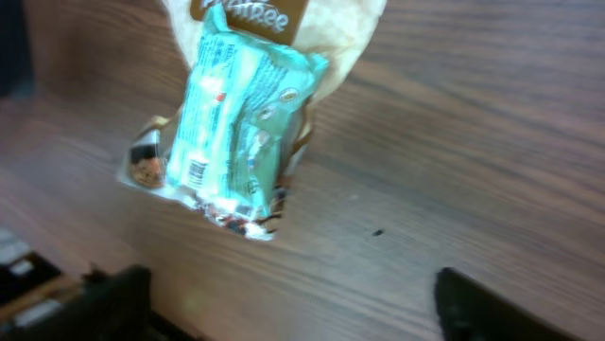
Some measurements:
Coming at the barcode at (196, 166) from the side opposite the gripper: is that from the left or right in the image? left
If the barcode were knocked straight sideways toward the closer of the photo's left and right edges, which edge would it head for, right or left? left
